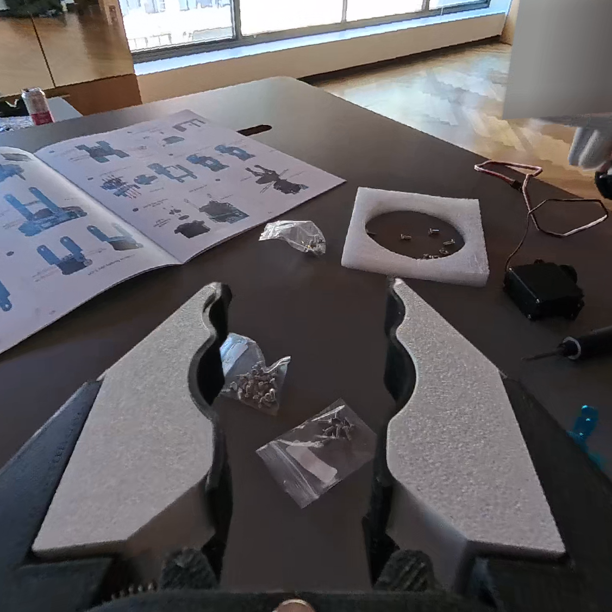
Could you estimate how far the point at <51, 393> is from the camera? Tell me briefly.
=> In this image, the depth of the point at <51, 393> is roughly 26.4 centimetres.
How far away does the point at <63, 135> sit from the point where this was shot? Tell me briefly.
=> The distance from the camera to the point at <63, 135> is 54.7 centimetres.
distance camera the point at <287, 34>
Tell me briefly.
=> Seen from the camera, the point at <287, 34> lies at a depth of 403.8 centimetres.
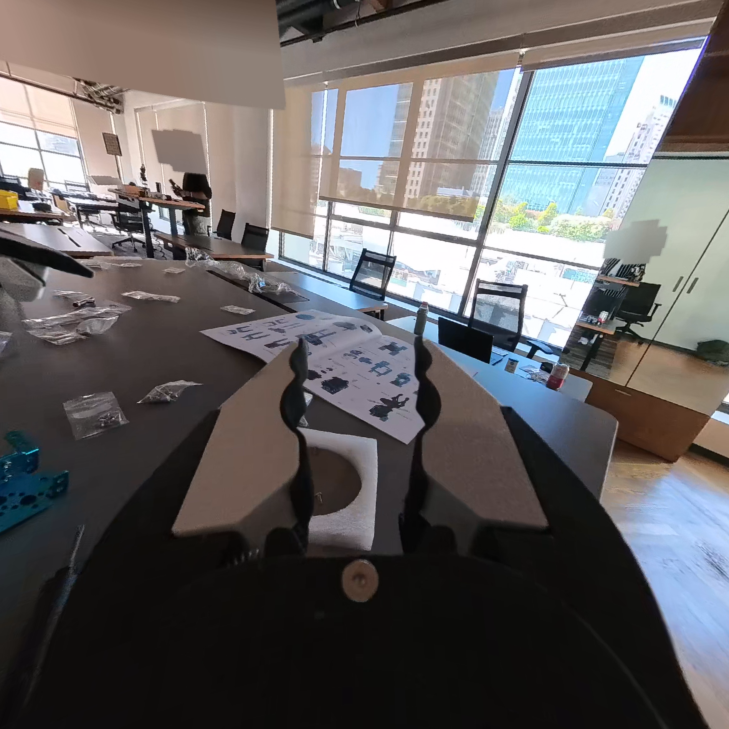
Could you estimate how far the point at <189, 385> is from the camera? Tell me briefly.
=> In this image, the depth of the point at <189, 385> is roughly 37.6 centimetres.
How far away does the point at <617, 472> sit from the point where this was shot? Tell me briefly.
=> The distance from the camera to the point at <617, 472> is 206.5 centimetres.
distance camera the point at <688, 161>
Tell me briefly.
=> Seen from the camera, the point at <688, 161> lies at a depth of 189.9 centimetres.
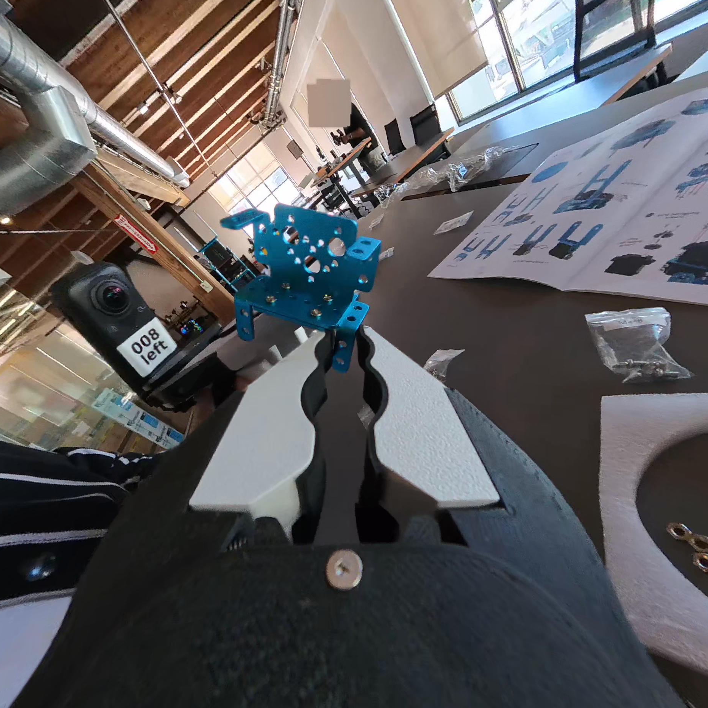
Could you estimate how far the point at <653, 253> is from the camera? Tell me briefly.
=> In this image, the depth of the point at <653, 253> is roughly 24.6 centimetres.
How far away does the point at <518, 53> sit from the point where this was shot? Tell me briefly.
=> The distance from the camera to the point at <518, 53> is 348.1 centimetres.
distance camera the point at <57, 620>
Tell me briefly.
=> Seen from the camera, the point at <57, 620> lies at a depth of 14.8 centimetres.
